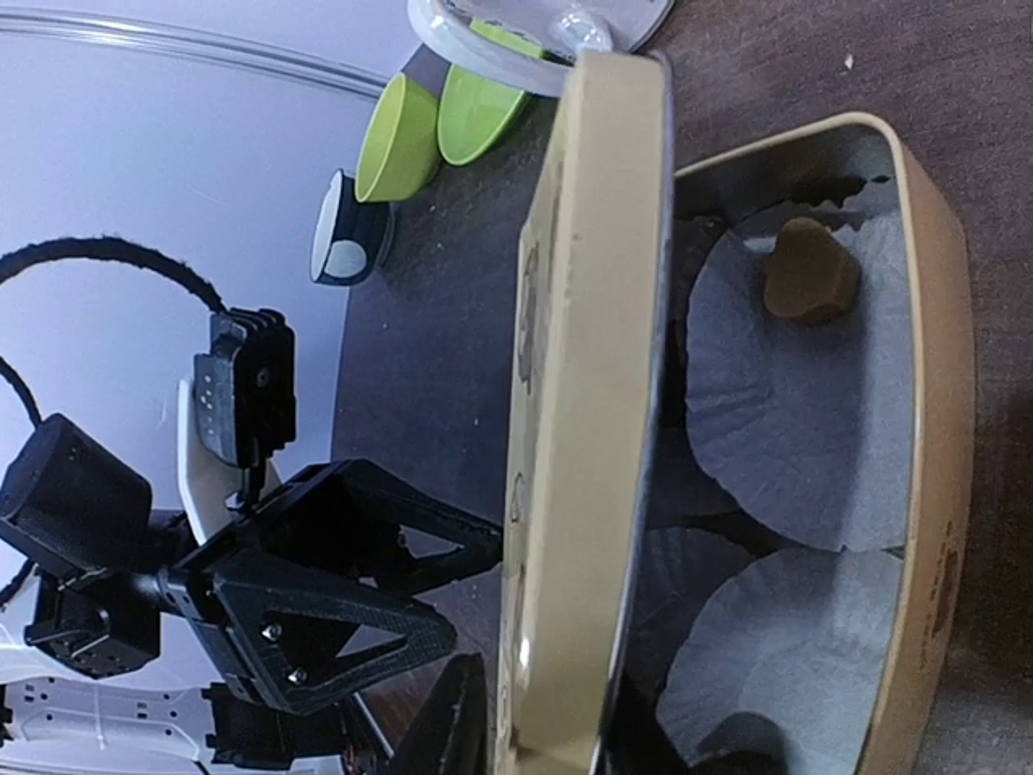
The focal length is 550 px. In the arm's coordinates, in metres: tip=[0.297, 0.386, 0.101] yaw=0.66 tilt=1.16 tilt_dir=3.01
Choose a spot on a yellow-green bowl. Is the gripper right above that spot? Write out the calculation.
Yellow-green bowl: at (399, 160)
Going straight down, the gripper lands at: (770, 621)
Offset right in the image ≈ -0.225 m
Offset up in the image ≈ 0.295 m
Image right, in the arm's axes = (cos(yaw), sin(yaw)) = (cos(0.66), sin(0.66)) = (0.790, 0.613)
Image up, in the arm's axes = (-sin(yaw), cos(yaw)) = (-0.613, 0.790)
Move = offset right · image right + offset up · image up = -0.225 · (0.790, 0.613) + 0.295 · (-0.613, 0.790) = (-0.359, 0.095) m
Goal = tip + move = (0.297, 0.386) + (-0.359, 0.095) = (-0.062, 0.481) m
Length of the move = √((-0.359)² + 0.095²) = 0.371 m
Lined up (within 0.02 m)? 0.371 ≥ 0.02, so no
